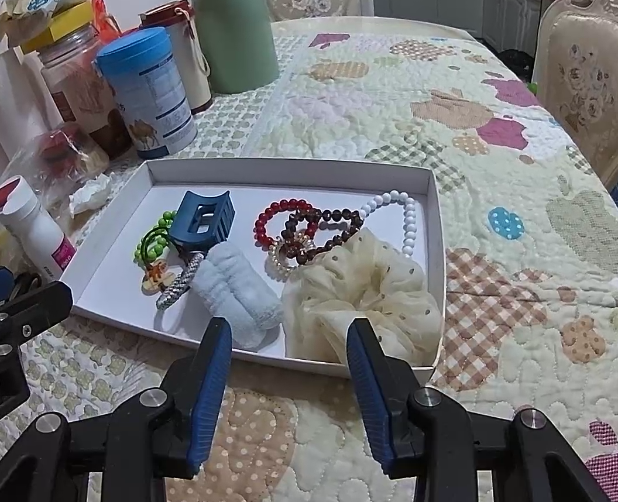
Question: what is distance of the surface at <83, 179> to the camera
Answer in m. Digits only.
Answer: 0.411

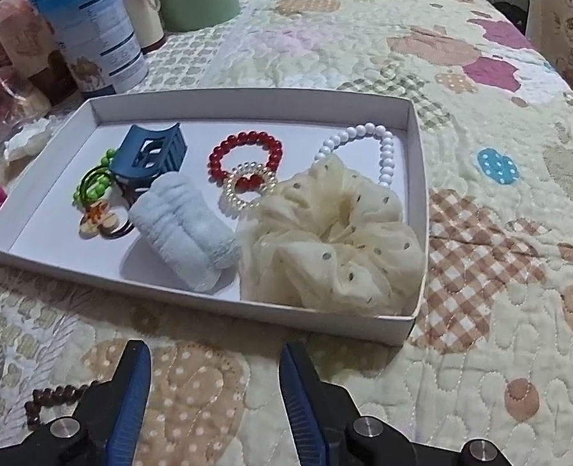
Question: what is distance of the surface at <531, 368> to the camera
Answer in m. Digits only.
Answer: 0.201

